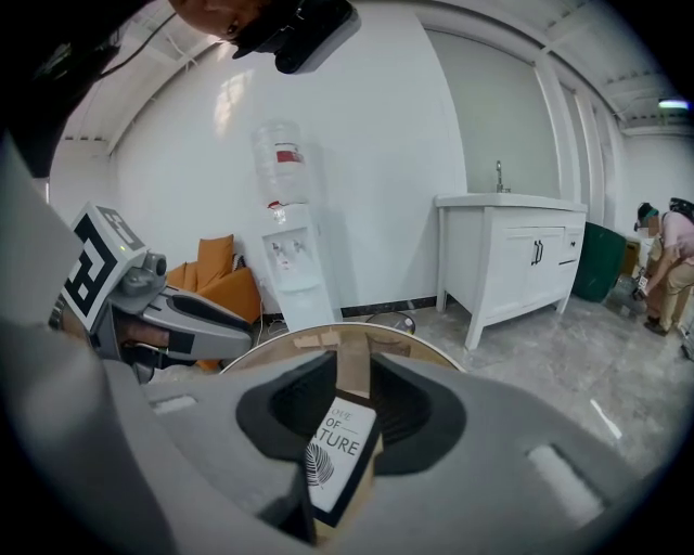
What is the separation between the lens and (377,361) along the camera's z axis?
88mm

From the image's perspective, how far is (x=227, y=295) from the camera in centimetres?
92.5

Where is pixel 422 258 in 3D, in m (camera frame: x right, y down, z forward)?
(0.503, -0.089, 1.101)

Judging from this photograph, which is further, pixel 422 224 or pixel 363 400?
pixel 422 224

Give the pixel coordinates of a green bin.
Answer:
[601, 260]

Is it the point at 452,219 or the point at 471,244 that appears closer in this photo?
the point at 471,244

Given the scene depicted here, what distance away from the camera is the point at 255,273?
47.55 inches

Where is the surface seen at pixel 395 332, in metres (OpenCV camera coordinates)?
(0.121, 0.168, 0.424)

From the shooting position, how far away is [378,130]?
823mm

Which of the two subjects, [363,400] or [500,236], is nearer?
[363,400]

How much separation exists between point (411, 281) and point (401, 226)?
1.351ft

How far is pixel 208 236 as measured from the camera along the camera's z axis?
1.108 m

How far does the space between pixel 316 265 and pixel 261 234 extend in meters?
0.320

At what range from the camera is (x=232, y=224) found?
1073 millimetres

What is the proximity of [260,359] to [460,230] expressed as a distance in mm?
1079

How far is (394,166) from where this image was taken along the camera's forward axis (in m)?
0.901

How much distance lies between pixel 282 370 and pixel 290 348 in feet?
1.542

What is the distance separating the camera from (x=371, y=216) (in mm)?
1020

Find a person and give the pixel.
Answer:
(662, 254)
